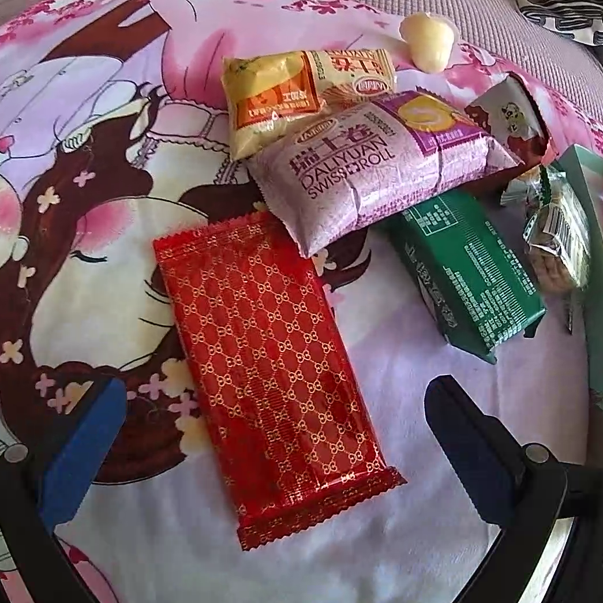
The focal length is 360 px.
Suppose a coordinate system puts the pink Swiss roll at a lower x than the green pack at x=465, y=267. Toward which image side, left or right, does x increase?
right
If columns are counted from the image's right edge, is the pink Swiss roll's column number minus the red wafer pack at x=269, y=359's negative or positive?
negative
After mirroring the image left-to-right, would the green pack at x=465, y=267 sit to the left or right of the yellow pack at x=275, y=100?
left
